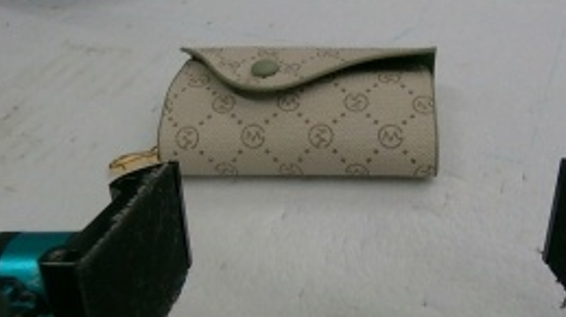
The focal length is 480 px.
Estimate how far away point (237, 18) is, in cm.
27.0
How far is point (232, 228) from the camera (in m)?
0.17
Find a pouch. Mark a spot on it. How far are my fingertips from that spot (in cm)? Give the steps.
Where the fingertips would meet: pixel (366, 241), depth ≈ 11.2 cm
Pouch: pixel (302, 112), depth ≈ 16.7 cm
Forward = object depth - fingertip depth = 16.7 - 11.2 = 5.5 cm
Right of the fingertips ≈ -1.8 cm
Down from the fingertips ≈ -4.2 cm
Straight-line distance = √(forward² + right² + down²) = √(5.5² + (-1.8)² + (-4.2)²) = 7.2 cm
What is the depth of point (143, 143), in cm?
20.3
